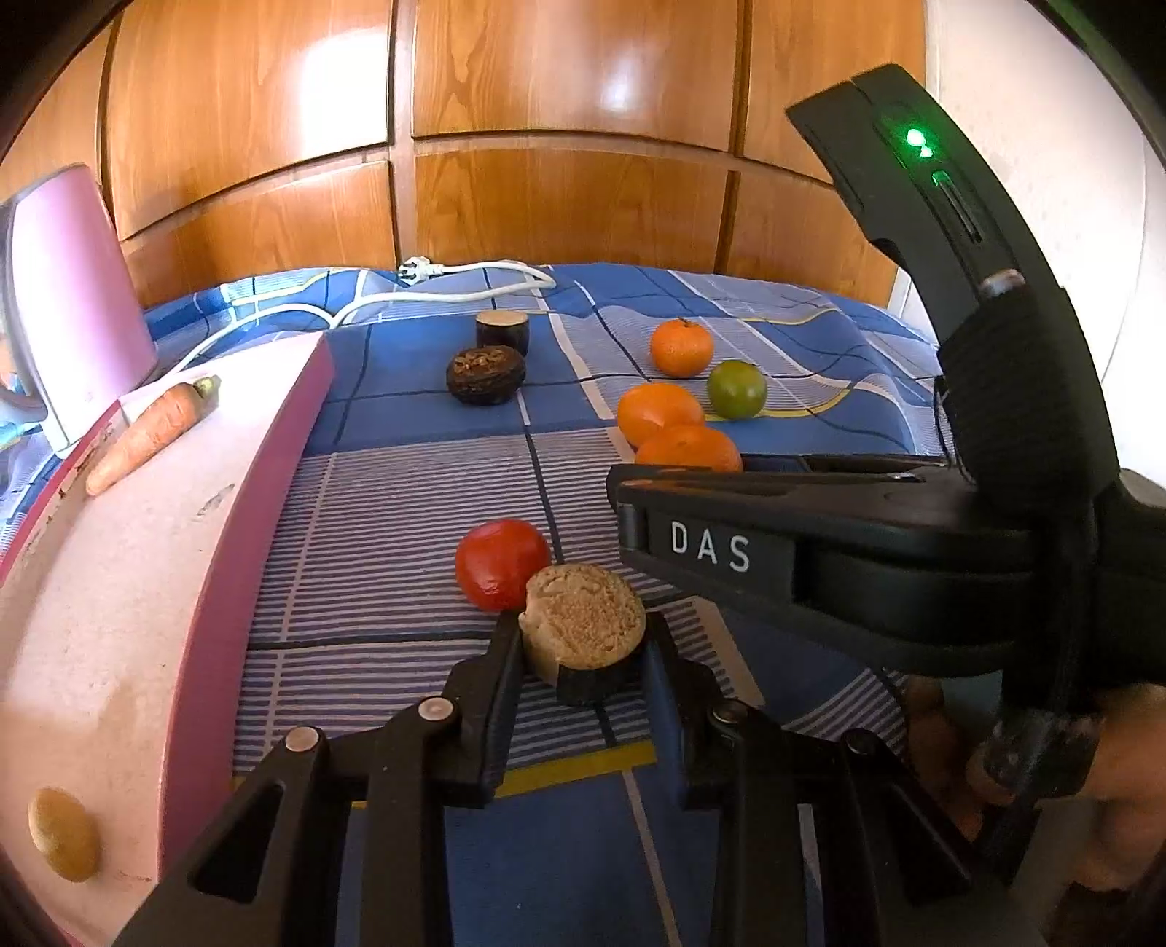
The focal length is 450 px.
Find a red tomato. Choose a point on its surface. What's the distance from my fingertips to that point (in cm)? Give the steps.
Where the fingertips would meet: at (578, 624), depth: about 13.1 cm
Red tomato: at (500, 553), depth: about 12.1 cm
Ahead = object depth - fingertip depth = 12.1 - 13.1 = -1.0 cm
Right of the fingertips: about -2.1 cm
Down from the fingertips: about -2.2 cm
Total distance = sqrt(ahead^2 + right^2 + down^2) = sqrt((-1.0)^2 + (-2.1)^2 + (-2.2)^2) = 3.2 cm
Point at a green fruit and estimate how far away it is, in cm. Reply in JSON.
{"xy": [734, 382], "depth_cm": 22.0}
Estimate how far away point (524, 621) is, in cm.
10.8
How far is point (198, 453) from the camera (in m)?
0.179
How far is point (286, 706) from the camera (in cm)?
9.8
